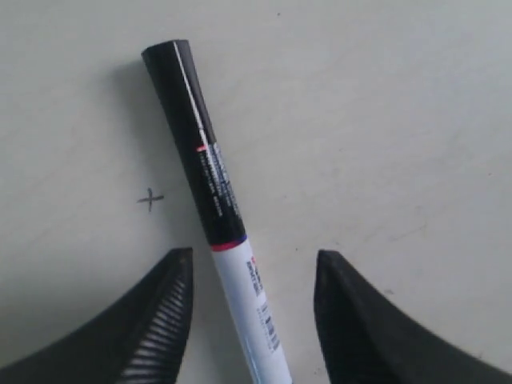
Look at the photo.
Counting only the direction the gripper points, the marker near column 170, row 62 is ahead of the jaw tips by 3.6 cm.
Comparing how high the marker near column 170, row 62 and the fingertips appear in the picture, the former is higher.
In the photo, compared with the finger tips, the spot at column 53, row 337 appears lower.
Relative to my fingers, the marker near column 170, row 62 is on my left.
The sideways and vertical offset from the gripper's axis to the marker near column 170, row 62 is 3.0 cm left and 6.1 cm up.
